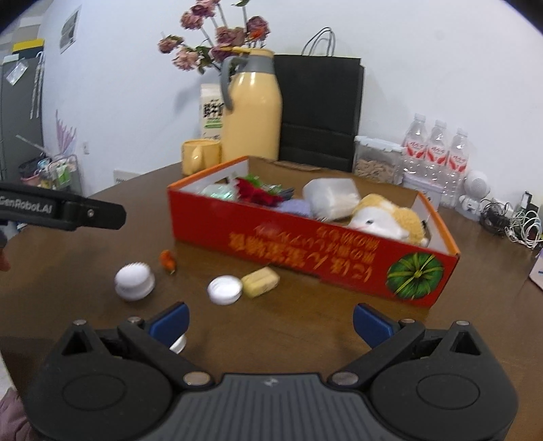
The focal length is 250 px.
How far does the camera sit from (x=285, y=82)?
56.6 cm

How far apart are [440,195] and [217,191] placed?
509mm

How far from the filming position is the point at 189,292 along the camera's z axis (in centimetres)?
23.5

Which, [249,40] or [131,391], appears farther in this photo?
[249,40]

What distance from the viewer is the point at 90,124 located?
44.30 inches

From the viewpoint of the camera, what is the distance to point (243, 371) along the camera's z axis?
0.17 m

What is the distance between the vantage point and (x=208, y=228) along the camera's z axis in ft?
0.92

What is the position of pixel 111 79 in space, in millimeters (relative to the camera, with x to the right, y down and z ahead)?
(-852, -874, 912)

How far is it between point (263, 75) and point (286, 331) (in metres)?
0.52

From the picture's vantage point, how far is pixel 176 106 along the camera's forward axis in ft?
2.77

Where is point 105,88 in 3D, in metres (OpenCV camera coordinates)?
(-0.912, -0.854, 0.955)

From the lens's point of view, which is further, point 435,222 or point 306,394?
point 435,222

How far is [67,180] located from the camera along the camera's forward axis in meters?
1.24

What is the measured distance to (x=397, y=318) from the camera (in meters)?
0.22

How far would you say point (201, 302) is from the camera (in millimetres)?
226

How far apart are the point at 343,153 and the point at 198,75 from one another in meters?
0.63

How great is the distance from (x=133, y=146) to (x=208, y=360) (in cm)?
121.6

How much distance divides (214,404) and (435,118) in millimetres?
759

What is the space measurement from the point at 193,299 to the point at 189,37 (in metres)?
0.99

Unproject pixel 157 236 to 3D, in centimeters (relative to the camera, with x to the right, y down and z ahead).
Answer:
(-15.6, -1.2, 32.0)

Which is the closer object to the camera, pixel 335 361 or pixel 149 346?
pixel 149 346

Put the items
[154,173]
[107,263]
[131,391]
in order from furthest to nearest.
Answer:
[154,173]
[107,263]
[131,391]

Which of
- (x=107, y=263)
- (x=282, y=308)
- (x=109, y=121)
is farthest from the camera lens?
(x=109, y=121)
